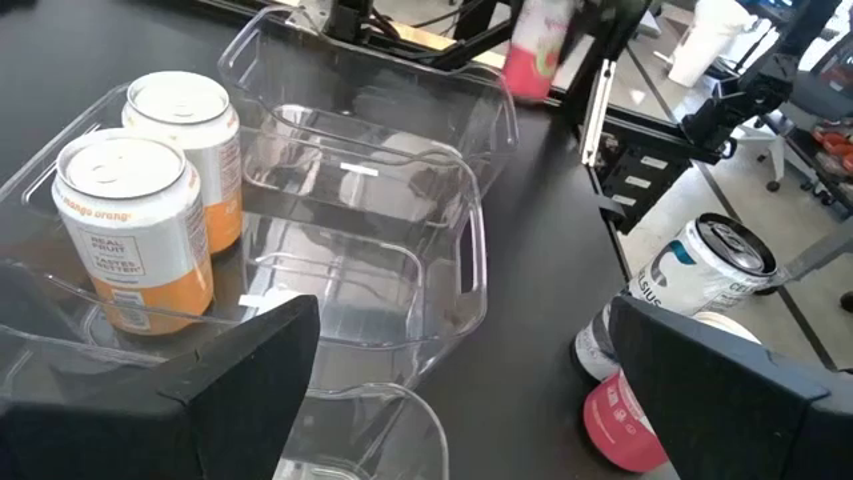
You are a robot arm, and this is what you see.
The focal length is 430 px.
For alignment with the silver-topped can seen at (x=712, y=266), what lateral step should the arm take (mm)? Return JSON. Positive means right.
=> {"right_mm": 163}
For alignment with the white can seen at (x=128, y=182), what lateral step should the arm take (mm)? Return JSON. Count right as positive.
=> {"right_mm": -164}
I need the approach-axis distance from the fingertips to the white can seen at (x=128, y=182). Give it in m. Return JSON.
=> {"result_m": 0.118}
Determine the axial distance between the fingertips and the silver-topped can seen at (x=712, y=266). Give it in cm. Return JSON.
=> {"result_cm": 14.7}
